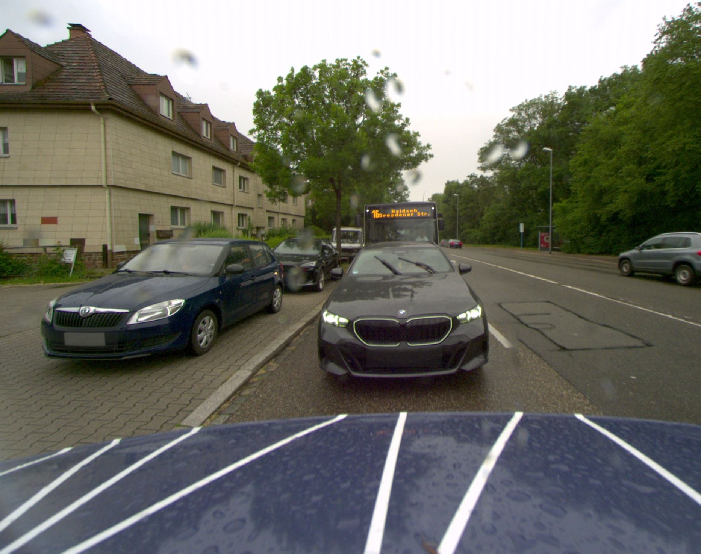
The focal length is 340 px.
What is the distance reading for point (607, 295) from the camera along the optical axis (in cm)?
814

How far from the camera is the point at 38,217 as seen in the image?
14.7 metres

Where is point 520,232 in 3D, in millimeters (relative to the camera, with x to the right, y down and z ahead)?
(24414, -6173, 44992)

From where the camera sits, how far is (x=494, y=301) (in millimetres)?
8223

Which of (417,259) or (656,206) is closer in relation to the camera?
(417,259)

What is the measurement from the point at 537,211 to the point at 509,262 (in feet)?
113

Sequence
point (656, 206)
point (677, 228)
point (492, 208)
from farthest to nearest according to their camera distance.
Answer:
point (492, 208), point (656, 206), point (677, 228)

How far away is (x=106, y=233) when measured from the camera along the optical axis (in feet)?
47.5

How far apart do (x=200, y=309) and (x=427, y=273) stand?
134 inches

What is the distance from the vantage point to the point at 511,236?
161ft

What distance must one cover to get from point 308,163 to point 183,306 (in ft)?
33.9

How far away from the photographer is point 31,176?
14.4 metres

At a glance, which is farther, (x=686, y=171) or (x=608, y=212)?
(x=608, y=212)

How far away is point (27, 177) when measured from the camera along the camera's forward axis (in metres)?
14.4

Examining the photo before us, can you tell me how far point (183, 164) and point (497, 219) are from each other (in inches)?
1759

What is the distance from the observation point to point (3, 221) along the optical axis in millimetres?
15549

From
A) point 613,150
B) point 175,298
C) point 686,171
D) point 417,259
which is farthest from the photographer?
point 613,150

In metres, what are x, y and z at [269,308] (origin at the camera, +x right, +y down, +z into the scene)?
(-1.42, 0.54, 6.82)

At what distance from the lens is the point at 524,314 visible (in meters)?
6.68

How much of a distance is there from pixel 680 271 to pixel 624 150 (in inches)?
574

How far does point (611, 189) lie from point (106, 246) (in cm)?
2966

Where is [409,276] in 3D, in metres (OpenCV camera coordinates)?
(1.03, -0.02, 5.57)

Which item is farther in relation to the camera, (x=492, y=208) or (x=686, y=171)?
(x=492, y=208)
